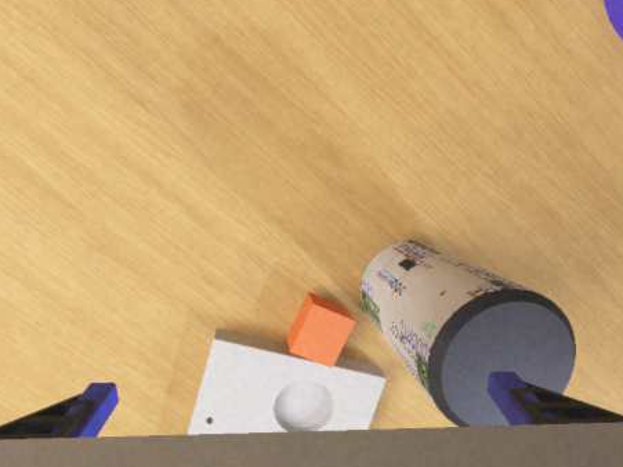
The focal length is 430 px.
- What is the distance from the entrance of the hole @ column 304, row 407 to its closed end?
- 8 mm
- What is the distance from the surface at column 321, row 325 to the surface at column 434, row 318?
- 97 mm
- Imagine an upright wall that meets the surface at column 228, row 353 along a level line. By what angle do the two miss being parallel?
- 90°
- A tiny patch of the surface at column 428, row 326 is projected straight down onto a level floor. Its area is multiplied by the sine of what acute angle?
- 0°
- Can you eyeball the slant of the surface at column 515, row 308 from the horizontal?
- 2°
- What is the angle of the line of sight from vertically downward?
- 12°
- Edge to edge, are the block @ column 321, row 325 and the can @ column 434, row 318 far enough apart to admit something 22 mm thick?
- No
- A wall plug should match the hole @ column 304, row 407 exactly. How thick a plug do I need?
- 41 mm
